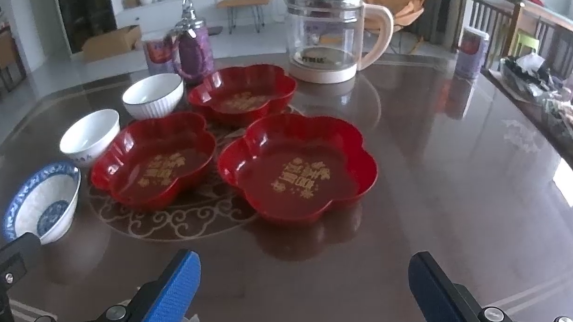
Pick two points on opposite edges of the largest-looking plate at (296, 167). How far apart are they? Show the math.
Physical size ≈ 16.4 cm
Edges: (243, 192), (360, 134)
Size in the image = sqrt((360 - 243)^2 + (192 - 134)^2) = 131 px
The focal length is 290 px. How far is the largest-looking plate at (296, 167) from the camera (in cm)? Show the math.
Distance = focal length * physical size / size in the image = 290 * 16.4 / 131 = 36.3 cm
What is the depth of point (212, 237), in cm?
29.8
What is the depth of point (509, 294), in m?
0.232
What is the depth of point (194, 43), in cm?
48.9
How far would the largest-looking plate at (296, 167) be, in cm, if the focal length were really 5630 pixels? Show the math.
Distance = focal length * physical size / size in the image = 5630 * 16.4 / 131 = 704.8 cm
